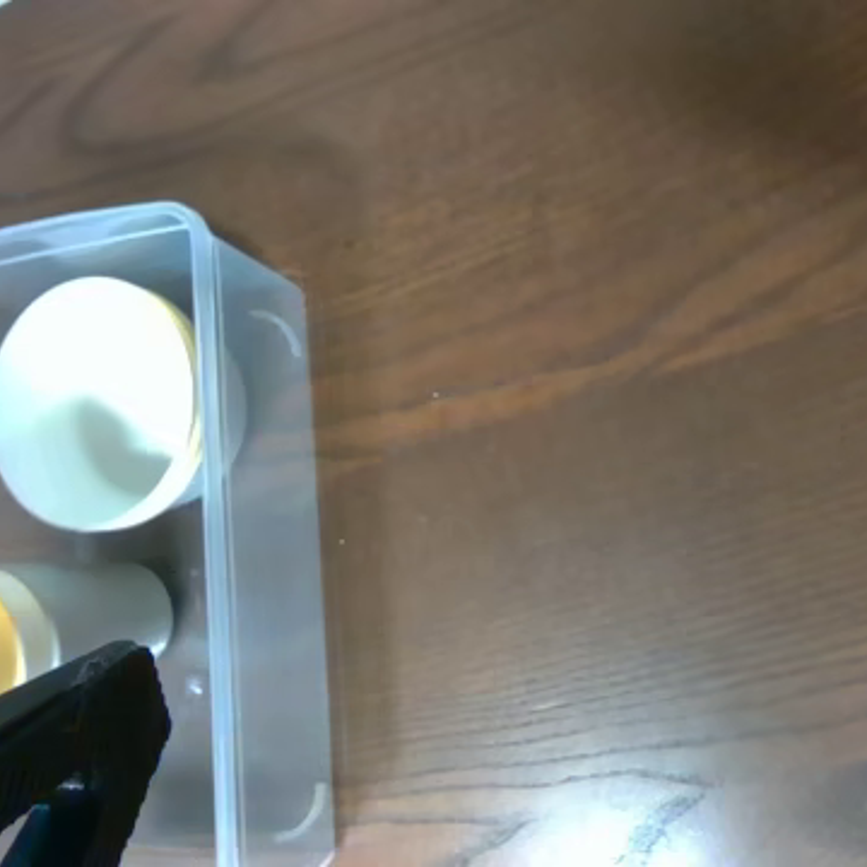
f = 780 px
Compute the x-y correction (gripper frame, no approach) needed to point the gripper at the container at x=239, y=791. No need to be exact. left: 11 cm, down: 18 cm
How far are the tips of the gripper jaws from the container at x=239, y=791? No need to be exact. roughly 25 cm
